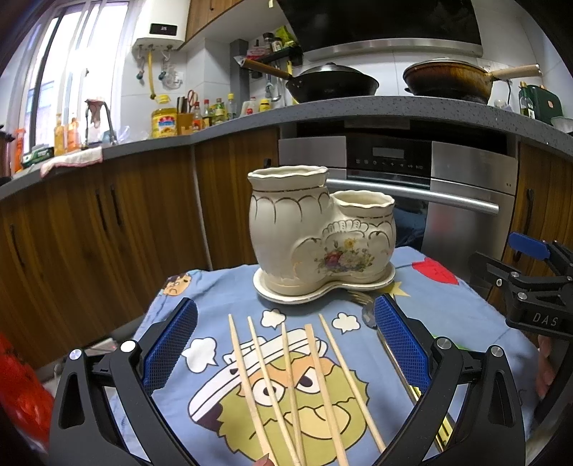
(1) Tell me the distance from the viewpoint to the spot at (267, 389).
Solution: Approximately 151 mm
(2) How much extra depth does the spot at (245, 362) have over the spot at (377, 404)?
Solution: Approximately 53 mm
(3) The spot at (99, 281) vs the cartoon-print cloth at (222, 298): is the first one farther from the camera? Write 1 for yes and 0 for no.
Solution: 1
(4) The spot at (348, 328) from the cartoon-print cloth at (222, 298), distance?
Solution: Approximately 156 mm
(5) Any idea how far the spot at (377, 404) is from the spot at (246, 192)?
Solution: Approximately 679 mm
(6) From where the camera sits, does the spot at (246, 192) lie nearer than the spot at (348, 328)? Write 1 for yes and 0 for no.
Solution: 0
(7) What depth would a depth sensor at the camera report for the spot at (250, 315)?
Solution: Approximately 240 mm
